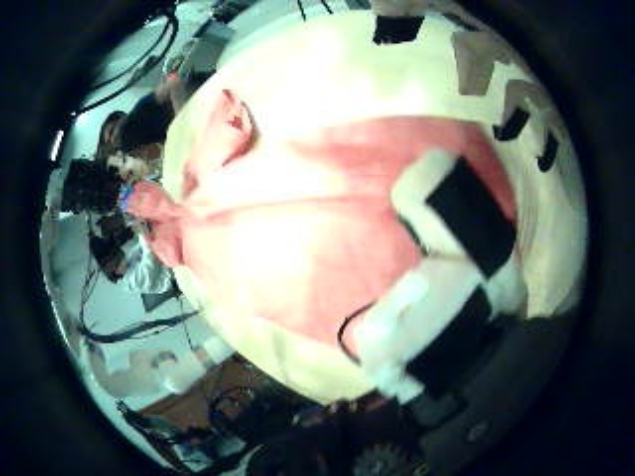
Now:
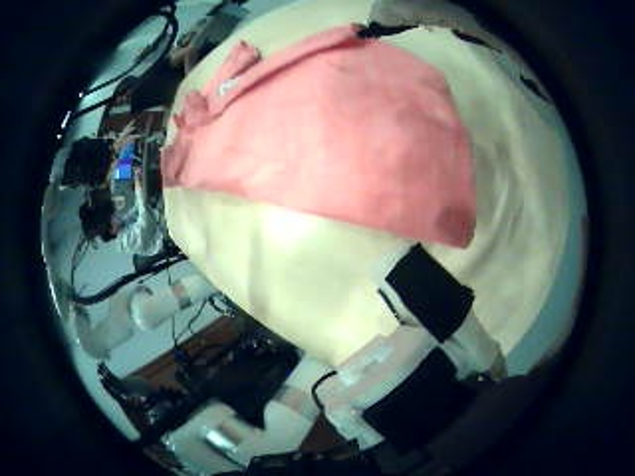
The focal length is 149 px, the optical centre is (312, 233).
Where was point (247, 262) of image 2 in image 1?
[275, 353]
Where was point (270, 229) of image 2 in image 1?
[300, 343]
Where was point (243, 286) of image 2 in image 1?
[271, 364]
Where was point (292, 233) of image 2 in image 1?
[323, 351]
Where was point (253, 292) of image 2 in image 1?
[281, 371]
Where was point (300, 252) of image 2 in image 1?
[331, 363]
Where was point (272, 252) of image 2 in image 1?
[303, 357]
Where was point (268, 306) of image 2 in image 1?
[298, 382]
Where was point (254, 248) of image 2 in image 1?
[283, 349]
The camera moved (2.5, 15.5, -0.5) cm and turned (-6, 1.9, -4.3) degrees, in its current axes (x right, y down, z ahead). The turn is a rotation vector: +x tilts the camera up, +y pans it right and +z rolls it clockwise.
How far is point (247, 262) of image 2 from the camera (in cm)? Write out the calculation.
In image 1: (275, 353)
Lens distortion: too large to triangulate
Estimated depth ≈ 27.3 cm
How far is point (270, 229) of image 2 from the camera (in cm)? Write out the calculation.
In image 1: (300, 343)
Lens distortion: too large to triangulate
Estimated depth ≈ 22.2 cm
